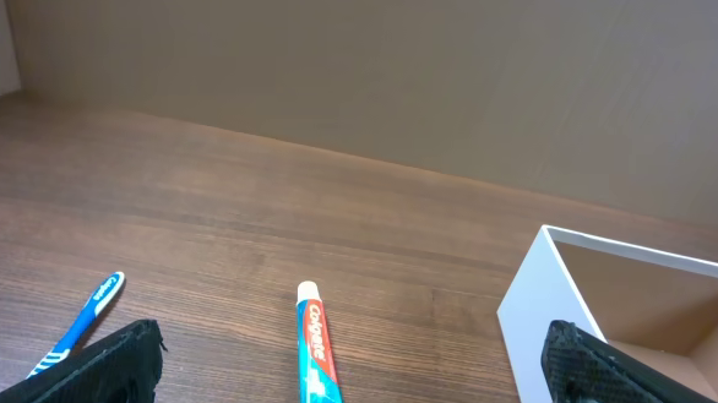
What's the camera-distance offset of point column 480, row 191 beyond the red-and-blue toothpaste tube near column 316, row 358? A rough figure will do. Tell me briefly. Roughly 32 cm farther from the camera.
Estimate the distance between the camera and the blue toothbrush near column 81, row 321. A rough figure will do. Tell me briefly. Close to 27 cm.
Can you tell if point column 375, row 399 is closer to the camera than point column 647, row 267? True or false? true
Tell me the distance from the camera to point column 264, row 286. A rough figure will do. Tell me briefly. Somewhere near 34 cm.
